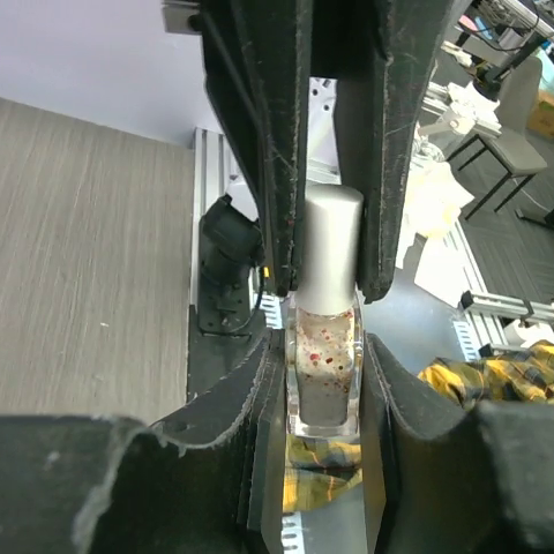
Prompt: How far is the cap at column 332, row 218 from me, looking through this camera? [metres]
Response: 0.103 metres

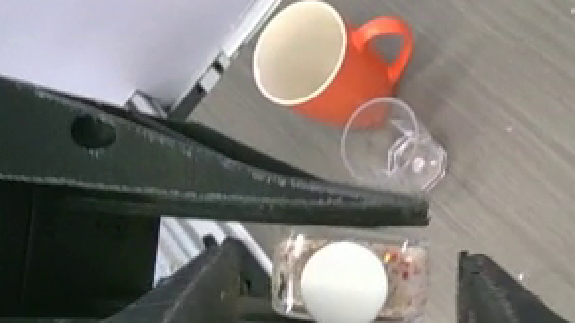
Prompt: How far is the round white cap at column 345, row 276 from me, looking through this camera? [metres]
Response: 0.163 metres

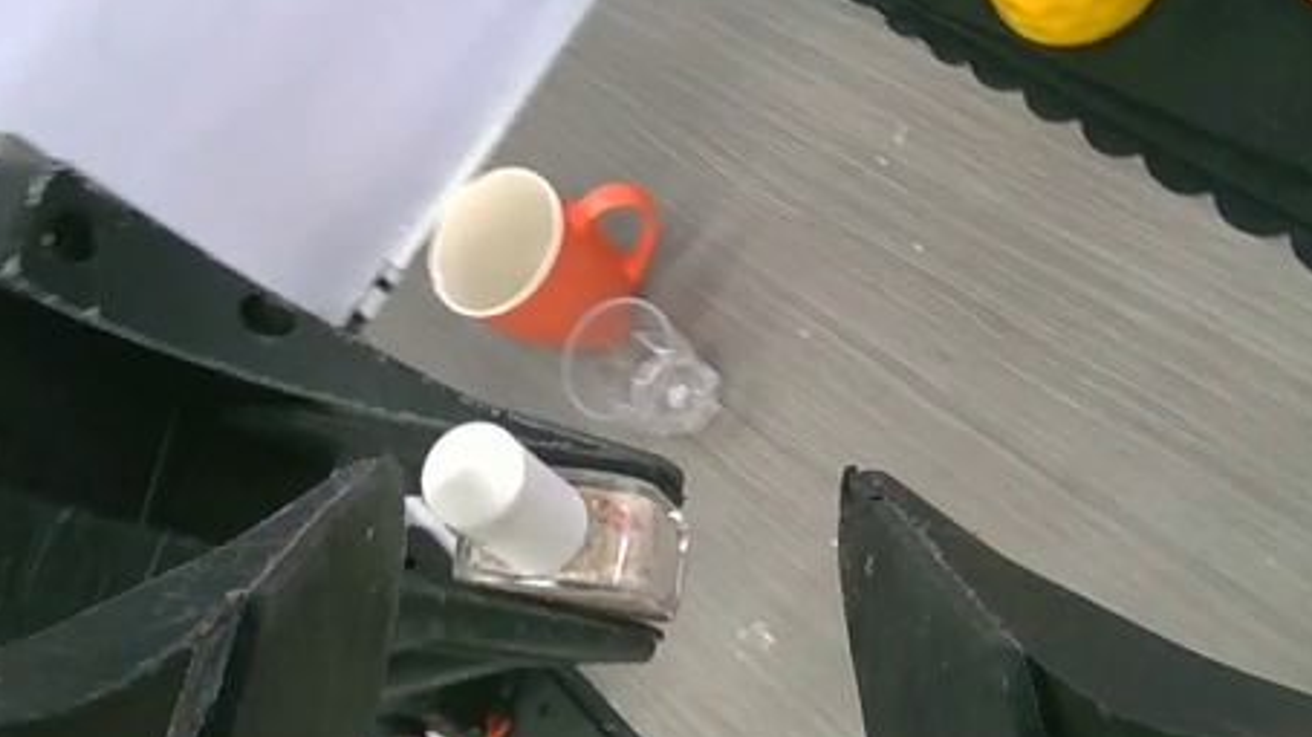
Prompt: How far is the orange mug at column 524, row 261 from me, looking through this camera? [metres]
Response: 0.619 metres

